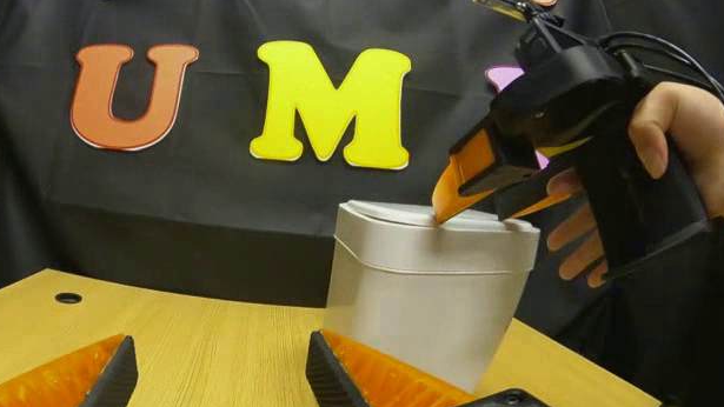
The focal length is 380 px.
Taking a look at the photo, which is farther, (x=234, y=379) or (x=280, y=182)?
(x=280, y=182)

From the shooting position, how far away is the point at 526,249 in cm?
33.8

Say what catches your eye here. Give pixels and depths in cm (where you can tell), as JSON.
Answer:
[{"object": "paler lid", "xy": [387, 213]}, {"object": "garbage bin", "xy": [424, 305], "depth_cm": 31.2}]

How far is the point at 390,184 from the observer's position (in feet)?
2.550

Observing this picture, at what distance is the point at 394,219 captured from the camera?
1.002ft

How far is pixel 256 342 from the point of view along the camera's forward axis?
1.755 feet

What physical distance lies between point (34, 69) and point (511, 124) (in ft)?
2.987

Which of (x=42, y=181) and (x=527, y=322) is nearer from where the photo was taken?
(x=42, y=181)

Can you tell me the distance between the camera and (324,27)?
0.740 meters

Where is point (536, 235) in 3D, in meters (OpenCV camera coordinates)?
(0.178, 0.037, 0.346)

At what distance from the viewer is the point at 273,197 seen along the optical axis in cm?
71.1

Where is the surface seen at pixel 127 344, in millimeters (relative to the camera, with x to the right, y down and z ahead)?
(-85, 65, 115)

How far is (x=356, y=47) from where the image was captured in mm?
755

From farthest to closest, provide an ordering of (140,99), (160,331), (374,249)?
1. (140,99)
2. (160,331)
3. (374,249)

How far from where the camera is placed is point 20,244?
22.70 inches

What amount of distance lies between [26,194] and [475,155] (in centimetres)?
85.1

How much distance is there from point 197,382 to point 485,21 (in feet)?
3.249

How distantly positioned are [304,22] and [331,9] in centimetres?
7.8
